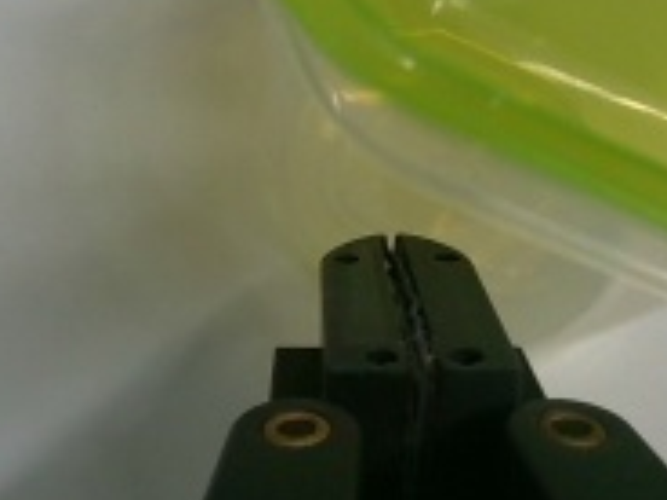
what's the real distance the spot at pixel (270, 38) to the spot at pixel (498, 266)
In m, please. Roughly is fine.
=> 0.07
What's the camera's distance to the spot at pixel (295, 490), in m? Roughly is fine.
=> 0.06
Under 0.1 m from the camera, the spot at pixel (520, 411)?
=> yes
Of the spot at pixel (67, 222) and the spot at pixel (270, 38), is the latter farther from the camera?
=> yes
whats closer to the camera the spot at pixel (498, 266) or the spot at pixel (27, 465)
=> spot at pixel (27, 465)
From this vantage point, how far off is the spot at pixel (186, 230), in m? Roughly is fine.
=> 0.14
